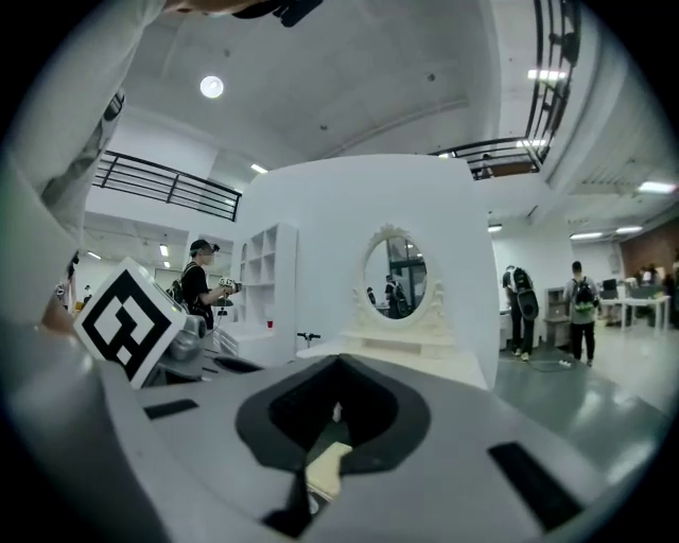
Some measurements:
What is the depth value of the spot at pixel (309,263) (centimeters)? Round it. approximately 154 centimeters
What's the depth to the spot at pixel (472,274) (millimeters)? approximately 778 millimeters
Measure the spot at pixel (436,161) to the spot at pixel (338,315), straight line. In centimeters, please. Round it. approximately 141 centimeters
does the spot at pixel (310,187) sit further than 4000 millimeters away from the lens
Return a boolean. false
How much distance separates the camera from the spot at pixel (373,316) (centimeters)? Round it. approximately 107 centimeters
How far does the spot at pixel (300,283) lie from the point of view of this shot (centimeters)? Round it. approximately 158 centimeters
